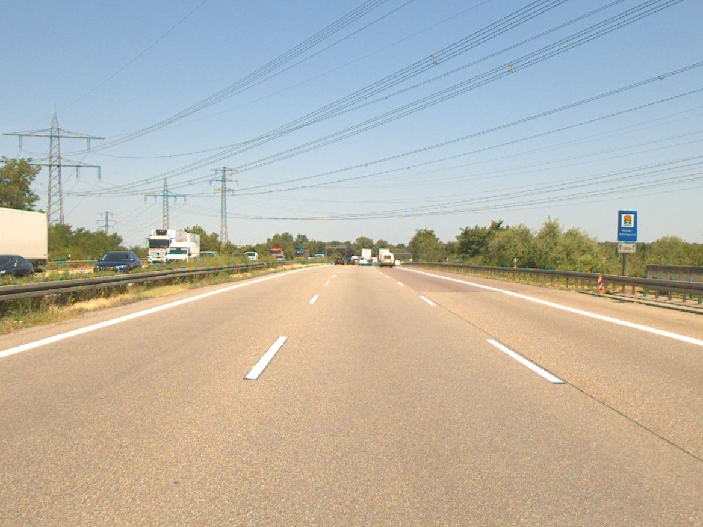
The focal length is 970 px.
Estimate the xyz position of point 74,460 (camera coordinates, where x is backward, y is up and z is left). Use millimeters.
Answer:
(-7108, -1358, 1997)

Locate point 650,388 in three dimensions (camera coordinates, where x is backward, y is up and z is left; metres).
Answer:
(-11.22, -1.39, -3.47)

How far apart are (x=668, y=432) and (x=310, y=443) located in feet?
10.1

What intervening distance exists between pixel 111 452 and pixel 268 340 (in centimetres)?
938

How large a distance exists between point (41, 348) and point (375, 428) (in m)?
8.30

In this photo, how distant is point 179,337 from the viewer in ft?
56.6

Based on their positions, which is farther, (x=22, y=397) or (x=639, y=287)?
(x=639, y=287)

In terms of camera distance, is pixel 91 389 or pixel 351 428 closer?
pixel 351 428

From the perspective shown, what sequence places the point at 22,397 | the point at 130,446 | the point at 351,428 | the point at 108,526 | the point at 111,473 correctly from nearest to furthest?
1. the point at 108,526
2. the point at 111,473
3. the point at 130,446
4. the point at 351,428
5. the point at 22,397

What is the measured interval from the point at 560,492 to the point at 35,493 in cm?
332

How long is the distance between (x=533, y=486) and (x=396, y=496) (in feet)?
3.18

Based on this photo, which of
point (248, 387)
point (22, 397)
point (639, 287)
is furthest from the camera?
point (639, 287)

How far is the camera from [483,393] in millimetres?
10807

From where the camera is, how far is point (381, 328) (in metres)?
19.6

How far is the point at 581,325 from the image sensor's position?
20639mm

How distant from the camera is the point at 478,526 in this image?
17.7 ft

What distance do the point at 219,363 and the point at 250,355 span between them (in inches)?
43.7

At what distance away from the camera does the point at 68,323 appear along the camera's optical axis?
785 inches

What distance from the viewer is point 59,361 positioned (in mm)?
13656

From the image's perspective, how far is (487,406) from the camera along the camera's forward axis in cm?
972

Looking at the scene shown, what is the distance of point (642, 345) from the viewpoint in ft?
53.6

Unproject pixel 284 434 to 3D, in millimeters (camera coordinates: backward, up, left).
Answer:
(-8153, -1355, 559)
